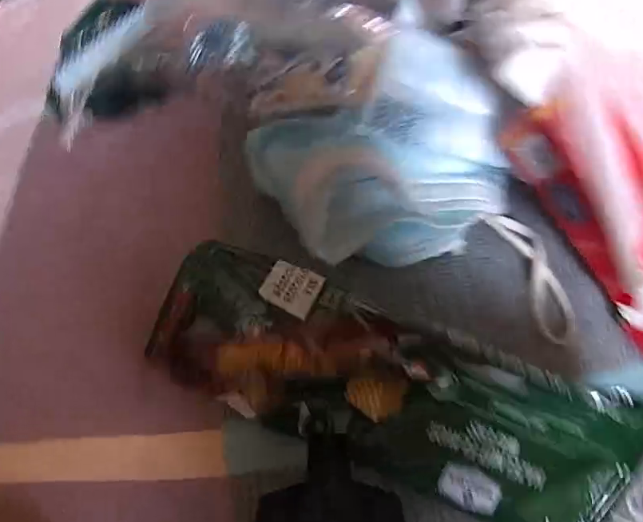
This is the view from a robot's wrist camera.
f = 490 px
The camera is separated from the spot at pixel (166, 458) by 14.0 centimetres.
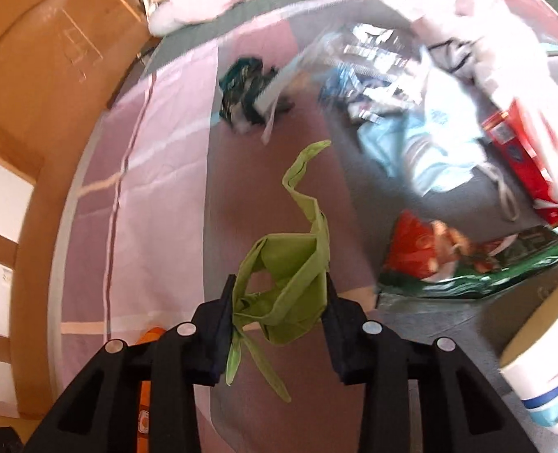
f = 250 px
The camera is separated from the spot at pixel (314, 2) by 29.5 centimetres.
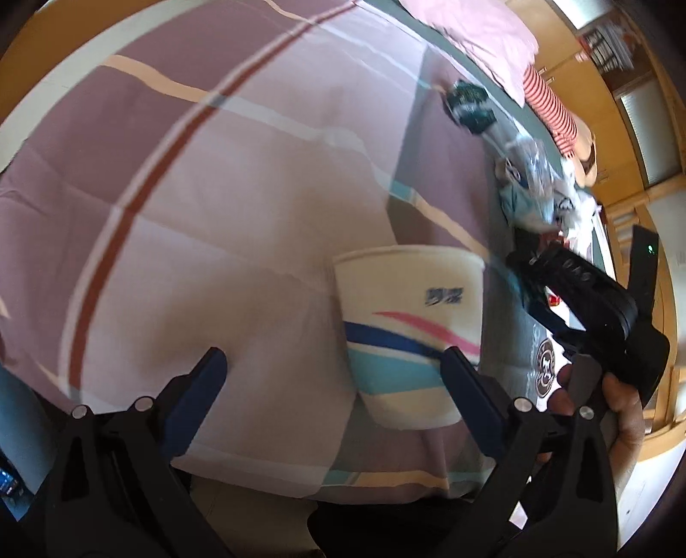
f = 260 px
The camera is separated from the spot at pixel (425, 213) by 19.0 centimetres.
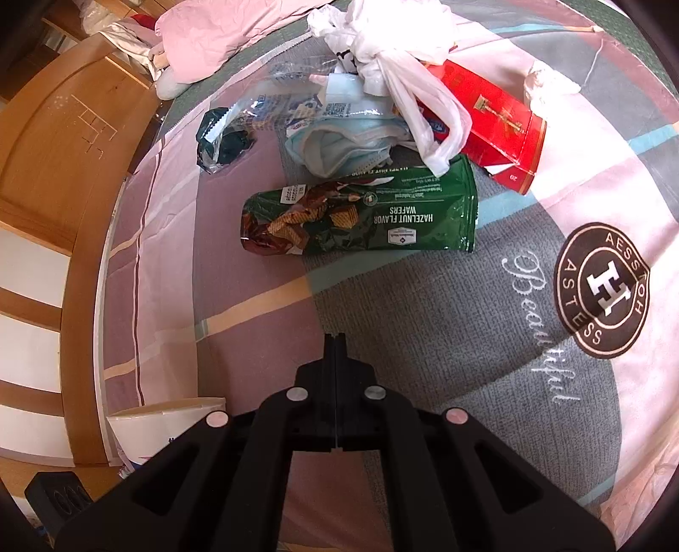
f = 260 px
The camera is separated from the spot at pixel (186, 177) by 29.0 centimetres.
